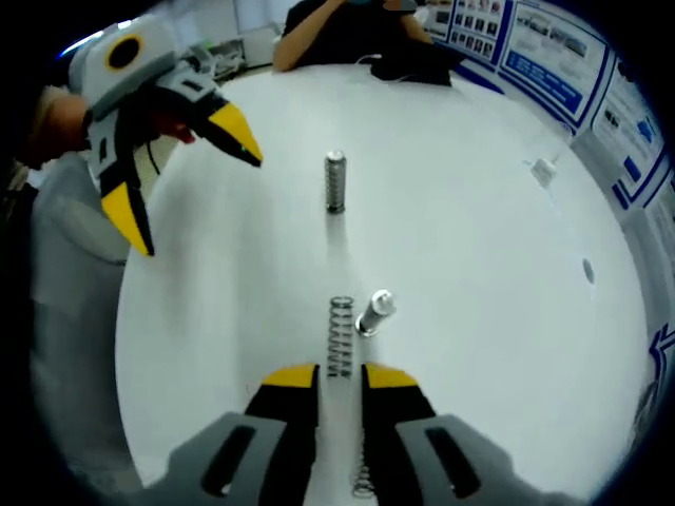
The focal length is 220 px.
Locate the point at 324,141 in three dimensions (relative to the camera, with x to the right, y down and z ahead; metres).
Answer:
(-0.020, -0.139, 0.234)

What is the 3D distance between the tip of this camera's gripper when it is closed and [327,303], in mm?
43

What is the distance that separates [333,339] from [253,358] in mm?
56

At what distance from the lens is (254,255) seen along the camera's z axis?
0.164 meters

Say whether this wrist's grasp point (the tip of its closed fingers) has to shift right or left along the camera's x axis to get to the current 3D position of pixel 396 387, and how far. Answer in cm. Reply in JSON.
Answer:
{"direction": "right", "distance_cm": 1.8}

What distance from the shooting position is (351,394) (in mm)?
122

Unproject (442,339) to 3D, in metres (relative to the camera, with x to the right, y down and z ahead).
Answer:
(0.071, 0.056, 0.138)

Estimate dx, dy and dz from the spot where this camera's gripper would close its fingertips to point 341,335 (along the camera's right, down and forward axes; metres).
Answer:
(-0.004, -0.013, 0.013)

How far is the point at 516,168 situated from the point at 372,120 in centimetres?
23.5

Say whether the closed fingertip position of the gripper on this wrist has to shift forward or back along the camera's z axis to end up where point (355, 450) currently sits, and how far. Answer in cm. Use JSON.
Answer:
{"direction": "back", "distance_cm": 2.2}

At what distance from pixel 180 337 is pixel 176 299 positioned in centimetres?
3.3

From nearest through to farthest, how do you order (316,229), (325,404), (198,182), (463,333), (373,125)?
(325,404), (463,333), (316,229), (198,182), (373,125)

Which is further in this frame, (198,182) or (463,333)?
(198,182)

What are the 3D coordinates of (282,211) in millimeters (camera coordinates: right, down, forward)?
(-51, -43, 184)

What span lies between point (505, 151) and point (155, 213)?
513mm

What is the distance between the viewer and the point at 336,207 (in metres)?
0.176

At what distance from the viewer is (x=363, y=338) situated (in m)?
0.138

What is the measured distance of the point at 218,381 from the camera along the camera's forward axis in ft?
0.393

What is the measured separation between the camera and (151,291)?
14.5 cm

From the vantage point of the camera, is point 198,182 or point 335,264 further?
point 198,182

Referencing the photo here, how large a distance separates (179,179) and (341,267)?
0.232m

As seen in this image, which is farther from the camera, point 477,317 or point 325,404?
point 477,317

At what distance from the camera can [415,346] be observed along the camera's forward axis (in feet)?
0.447

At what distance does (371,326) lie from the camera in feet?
0.382

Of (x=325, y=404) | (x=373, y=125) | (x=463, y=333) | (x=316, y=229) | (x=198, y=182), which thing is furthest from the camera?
(x=373, y=125)

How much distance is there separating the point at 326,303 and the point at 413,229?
0.095m

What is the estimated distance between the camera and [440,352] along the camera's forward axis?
13.4 centimetres
